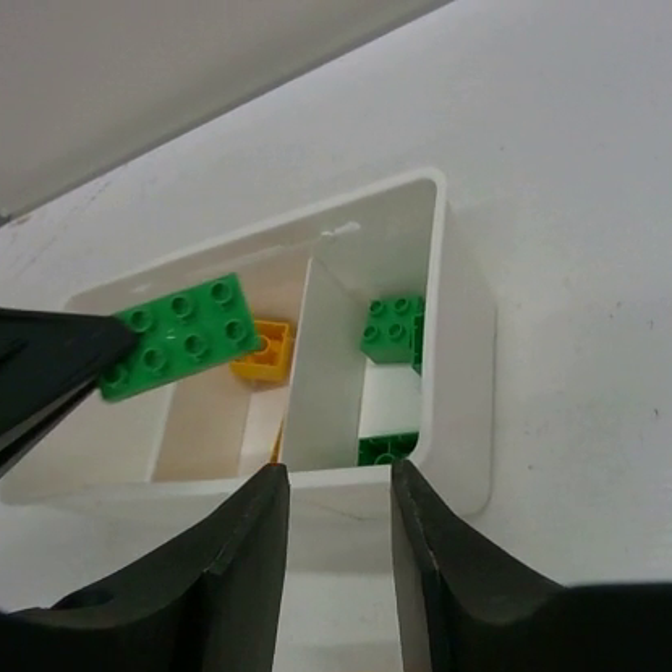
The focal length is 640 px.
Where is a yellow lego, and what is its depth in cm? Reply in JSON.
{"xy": [266, 365], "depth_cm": 38.6}
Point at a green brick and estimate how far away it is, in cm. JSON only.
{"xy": [198, 327], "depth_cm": 24.2}
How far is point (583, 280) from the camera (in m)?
0.323
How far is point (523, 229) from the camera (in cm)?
35.6
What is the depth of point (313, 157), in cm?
49.1
